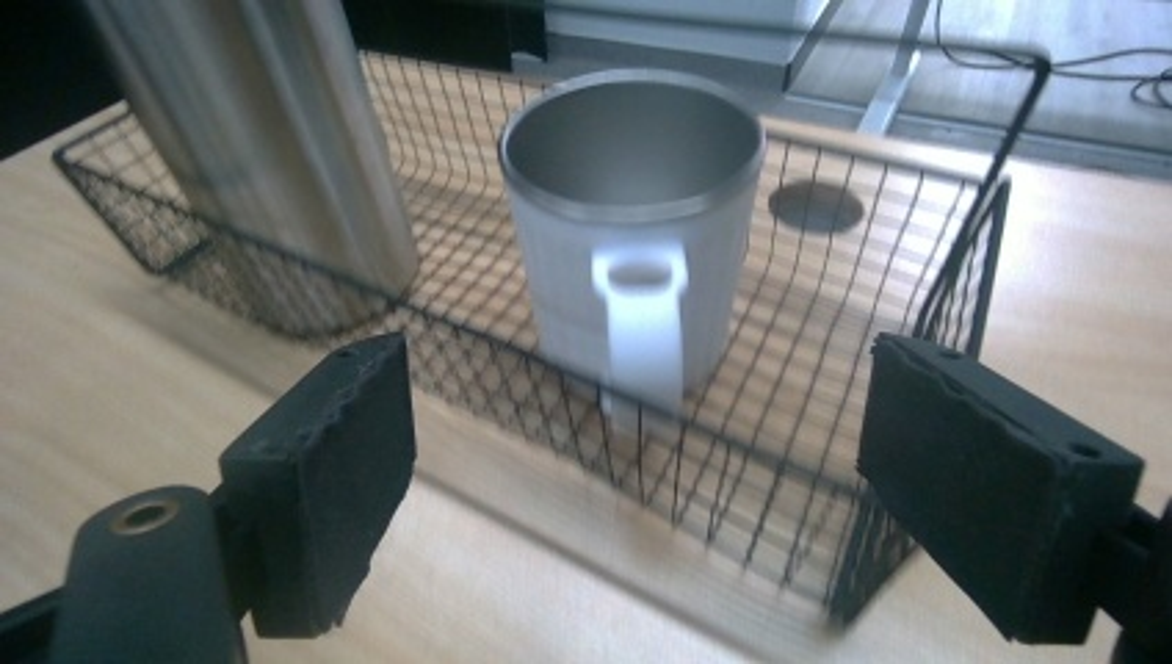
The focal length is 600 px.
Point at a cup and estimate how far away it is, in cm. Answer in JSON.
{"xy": [631, 150], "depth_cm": 24.1}
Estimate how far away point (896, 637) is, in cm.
18.3
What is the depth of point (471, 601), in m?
0.20
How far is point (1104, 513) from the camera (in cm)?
6.1
